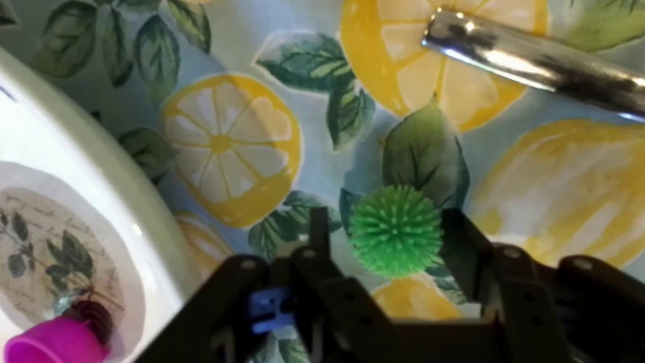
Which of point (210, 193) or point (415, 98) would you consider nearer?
point (415, 98)

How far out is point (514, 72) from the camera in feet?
0.486

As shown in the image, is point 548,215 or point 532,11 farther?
point 548,215

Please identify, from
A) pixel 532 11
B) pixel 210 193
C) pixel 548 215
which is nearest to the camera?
pixel 532 11

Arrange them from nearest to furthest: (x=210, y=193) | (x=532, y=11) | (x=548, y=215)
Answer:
(x=532, y=11) < (x=548, y=215) < (x=210, y=193)

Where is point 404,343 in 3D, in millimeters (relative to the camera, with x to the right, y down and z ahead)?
(16, 32, 79)

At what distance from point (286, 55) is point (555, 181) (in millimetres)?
122

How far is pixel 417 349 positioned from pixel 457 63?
112 millimetres

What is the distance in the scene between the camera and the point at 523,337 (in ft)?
0.266

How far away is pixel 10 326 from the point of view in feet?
0.971

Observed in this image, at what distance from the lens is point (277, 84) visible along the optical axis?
0.586 ft

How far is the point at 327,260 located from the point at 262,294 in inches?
0.87

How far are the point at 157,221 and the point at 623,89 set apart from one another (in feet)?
0.567

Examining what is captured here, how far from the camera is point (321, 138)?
0.594 ft

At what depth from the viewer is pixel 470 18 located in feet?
0.482

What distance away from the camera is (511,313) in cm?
9.0

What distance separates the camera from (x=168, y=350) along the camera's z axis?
3.29 inches

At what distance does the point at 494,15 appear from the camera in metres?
0.145

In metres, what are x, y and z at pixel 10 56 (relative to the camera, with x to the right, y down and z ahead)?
(-0.115, -0.046, 0.144)

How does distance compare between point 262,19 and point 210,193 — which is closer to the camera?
point 262,19

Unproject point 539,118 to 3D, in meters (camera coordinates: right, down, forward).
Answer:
(0.083, -0.024, 0.152)

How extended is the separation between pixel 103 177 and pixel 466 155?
0.454 ft

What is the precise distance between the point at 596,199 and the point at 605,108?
3.6 cm
